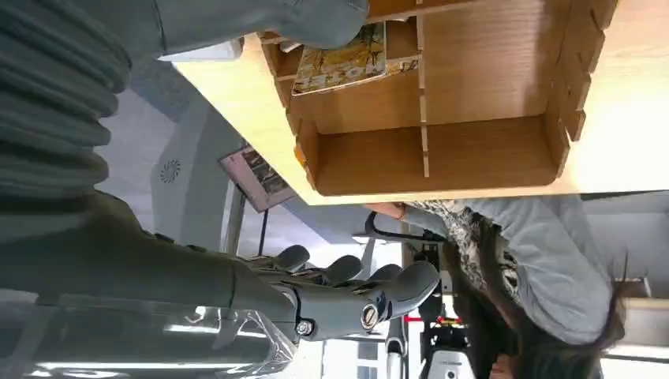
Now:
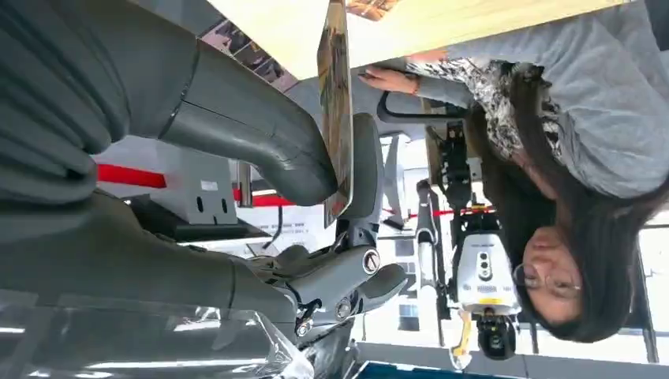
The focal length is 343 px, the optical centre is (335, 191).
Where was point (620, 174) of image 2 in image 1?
[564, 325]
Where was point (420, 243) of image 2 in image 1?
[390, 353]
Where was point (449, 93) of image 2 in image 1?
[429, 222]
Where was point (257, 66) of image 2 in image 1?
[268, 179]
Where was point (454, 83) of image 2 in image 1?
[434, 216]
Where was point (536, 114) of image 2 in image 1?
[498, 261]
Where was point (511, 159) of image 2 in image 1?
[481, 290]
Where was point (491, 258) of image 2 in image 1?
[458, 377]
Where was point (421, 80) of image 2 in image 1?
[407, 209]
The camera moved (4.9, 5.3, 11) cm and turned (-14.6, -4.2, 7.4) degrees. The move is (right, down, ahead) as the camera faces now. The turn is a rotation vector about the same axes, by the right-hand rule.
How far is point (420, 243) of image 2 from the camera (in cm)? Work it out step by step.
Match in image 1: (390, 353)
Lens distortion: small
Corrected for the turn = (390, 353) rotated by (14.6, 4.2, -7.4) degrees = (425, 248)
Parallax in x = 425 - 420 = 5 px, too small to triangulate
Estimated depth ≈ 179.3 cm
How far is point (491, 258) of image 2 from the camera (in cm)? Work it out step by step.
Match in image 1: (458, 377)
Lens distortion: small
Corrected for the turn = (458, 377) rotated by (14.6, 4.2, -7.4) degrees = (491, 262)
Parallax in y = 262 - 258 = 4 px, too small to triangulate
Estimated depth ≈ 159.6 cm
